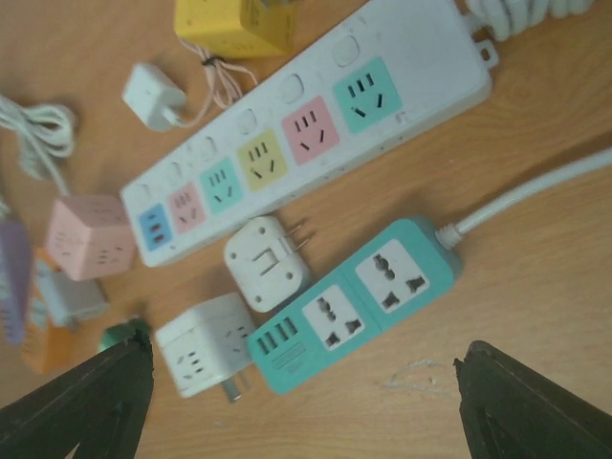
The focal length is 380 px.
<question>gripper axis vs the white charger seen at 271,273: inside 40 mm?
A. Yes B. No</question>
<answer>B.</answer>
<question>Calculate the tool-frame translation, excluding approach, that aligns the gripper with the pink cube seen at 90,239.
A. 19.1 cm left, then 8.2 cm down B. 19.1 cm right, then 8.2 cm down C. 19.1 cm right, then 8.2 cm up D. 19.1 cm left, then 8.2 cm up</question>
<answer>A.</answer>
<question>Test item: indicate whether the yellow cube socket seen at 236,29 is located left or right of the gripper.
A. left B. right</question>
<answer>A.</answer>
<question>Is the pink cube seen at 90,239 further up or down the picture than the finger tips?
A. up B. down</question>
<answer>A.</answer>
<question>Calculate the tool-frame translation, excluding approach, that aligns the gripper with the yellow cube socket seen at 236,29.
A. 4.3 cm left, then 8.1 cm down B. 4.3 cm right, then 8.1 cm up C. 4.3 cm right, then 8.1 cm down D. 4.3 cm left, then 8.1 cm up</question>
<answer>D.</answer>
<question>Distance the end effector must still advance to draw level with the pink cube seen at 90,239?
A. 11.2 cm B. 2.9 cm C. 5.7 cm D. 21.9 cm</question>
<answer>D.</answer>
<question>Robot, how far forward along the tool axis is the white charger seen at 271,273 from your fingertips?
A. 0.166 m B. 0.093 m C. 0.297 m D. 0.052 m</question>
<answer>A.</answer>
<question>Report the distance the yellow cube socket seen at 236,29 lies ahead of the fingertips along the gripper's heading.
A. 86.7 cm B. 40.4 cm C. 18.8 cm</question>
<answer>C.</answer>
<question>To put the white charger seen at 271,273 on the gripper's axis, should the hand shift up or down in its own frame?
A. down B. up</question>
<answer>A.</answer>
